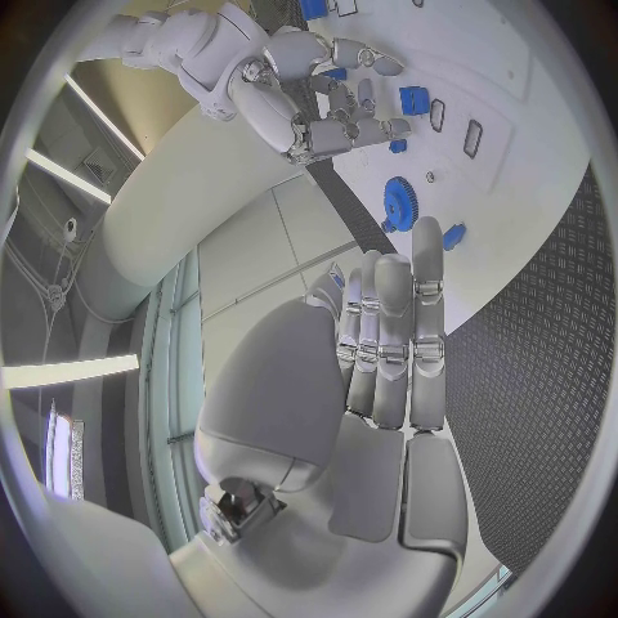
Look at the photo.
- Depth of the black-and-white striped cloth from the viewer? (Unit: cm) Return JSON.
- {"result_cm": null}
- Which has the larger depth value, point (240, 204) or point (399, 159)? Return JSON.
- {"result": "point (240, 204)"}
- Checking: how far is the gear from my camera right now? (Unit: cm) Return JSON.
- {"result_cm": 18}
